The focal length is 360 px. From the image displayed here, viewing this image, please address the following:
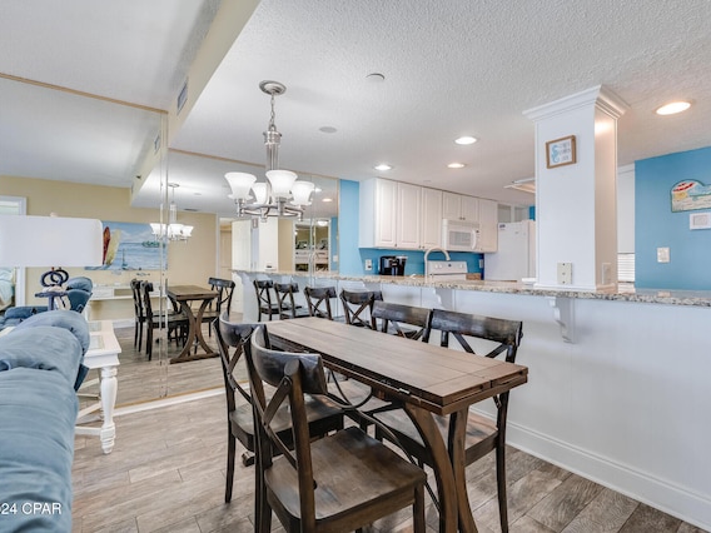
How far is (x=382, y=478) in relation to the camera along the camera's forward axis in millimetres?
1161

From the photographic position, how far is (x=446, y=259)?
5.37 meters

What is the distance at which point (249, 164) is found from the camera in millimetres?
3762

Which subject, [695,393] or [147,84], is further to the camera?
[147,84]

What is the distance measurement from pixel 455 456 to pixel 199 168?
11.3ft

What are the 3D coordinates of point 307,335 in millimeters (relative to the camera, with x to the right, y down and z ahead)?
(-255, 374, 1958)

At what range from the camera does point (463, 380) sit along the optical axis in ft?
3.95

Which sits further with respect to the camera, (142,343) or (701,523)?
(142,343)

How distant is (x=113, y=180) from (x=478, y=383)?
350 cm

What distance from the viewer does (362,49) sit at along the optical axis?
5.67 feet

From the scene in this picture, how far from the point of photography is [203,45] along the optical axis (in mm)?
2135

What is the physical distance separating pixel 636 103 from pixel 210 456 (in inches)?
134

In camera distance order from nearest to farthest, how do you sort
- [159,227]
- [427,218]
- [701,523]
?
[701,523] < [159,227] < [427,218]

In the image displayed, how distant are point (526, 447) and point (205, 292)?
3295 millimetres

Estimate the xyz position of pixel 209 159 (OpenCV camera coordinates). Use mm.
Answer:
(-1375, -1017, 3496)

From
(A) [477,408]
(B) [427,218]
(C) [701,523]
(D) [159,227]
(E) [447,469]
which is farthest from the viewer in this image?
(B) [427,218]

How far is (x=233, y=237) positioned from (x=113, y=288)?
138 cm

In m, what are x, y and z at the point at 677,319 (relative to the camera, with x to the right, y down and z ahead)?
(1.55, 0.25, 1.66)

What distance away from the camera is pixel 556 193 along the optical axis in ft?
7.18

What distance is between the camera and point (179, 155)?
335 cm

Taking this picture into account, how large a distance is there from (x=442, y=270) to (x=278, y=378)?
4.56m

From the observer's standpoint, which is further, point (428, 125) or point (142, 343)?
point (142, 343)

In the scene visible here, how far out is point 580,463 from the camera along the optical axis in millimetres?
1964
